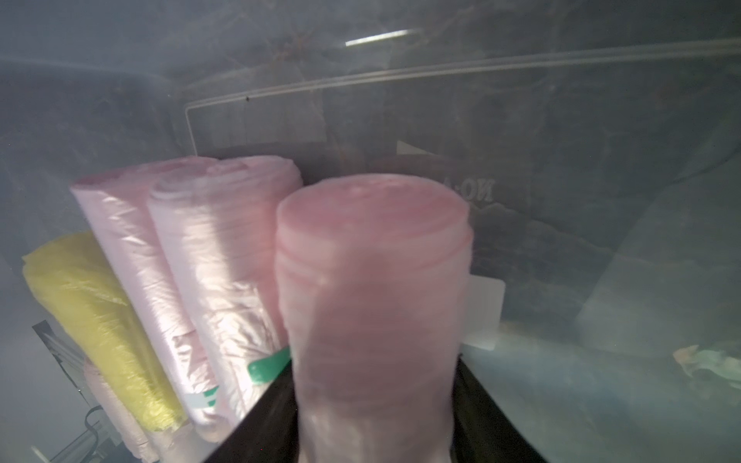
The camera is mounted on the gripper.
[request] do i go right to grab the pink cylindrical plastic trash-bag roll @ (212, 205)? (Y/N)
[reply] N
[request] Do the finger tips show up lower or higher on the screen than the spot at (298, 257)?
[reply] lower
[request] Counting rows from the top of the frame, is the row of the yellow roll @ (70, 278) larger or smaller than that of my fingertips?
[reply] smaller
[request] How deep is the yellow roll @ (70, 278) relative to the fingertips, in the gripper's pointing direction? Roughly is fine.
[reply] approx. 6 cm
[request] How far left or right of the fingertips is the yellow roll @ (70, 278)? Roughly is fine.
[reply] left: 18 cm
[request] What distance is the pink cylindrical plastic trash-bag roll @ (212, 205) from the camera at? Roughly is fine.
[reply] approx. 7 cm
